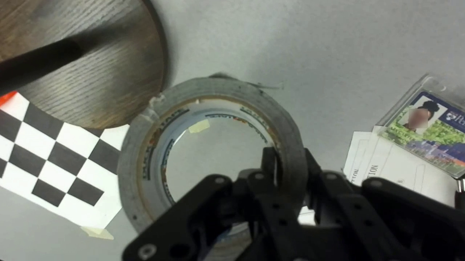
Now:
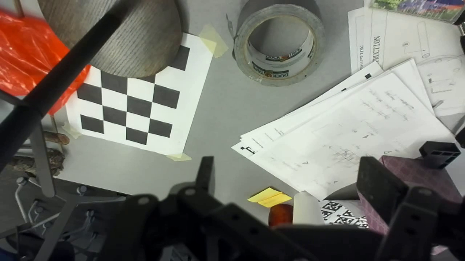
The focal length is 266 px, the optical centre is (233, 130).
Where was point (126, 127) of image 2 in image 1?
[38, 179]
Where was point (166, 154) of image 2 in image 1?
[82, 225]
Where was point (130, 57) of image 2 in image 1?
[78, 98]
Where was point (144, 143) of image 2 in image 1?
[56, 204]
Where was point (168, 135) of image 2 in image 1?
[92, 203]
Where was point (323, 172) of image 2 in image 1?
out of view
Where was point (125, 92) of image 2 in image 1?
[54, 136]
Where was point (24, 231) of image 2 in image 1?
out of view
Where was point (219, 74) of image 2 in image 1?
[187, 151]
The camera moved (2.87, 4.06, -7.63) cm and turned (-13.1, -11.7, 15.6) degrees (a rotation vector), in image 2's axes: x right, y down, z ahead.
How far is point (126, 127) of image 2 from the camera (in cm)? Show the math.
In image 1: (38, 179)
Lens distortion: small
Without the rotation = (38, 179) rotated by (13.1, 11.7, -15.6) degrees = (125, 153)
Shift in y = 153 − 127 = 26 px
Pixels from centre = 153 − 130 = 23 px
Depth = (focal length × move down − pixels from centre × move ahead) / shift = (266 × 4.06 − 23 × (-7.63)) / 26 = (1079.96 − (-175.49)) / 26 = 1255.45 / 26 = 48.3 cm
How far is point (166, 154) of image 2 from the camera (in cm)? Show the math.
In image 1: (82, 225)
Lens distortion: small
Without the rotation = (82, 225) rotated by (13.1, 11.7, -15.6) degrees = (172, 181)
Shift in y = 181 − 154 = 27 px
Pixels from centre = 181 − 130 = 51 px
Depth = (focal length × move down − pixels from centre × move ahead) / shift = (266 × 4.06 − 51 × (-7.63)) / 27 = (1079.96 − (-389.13)) / 27 = 1469.09 / 27 = 54.4 cm
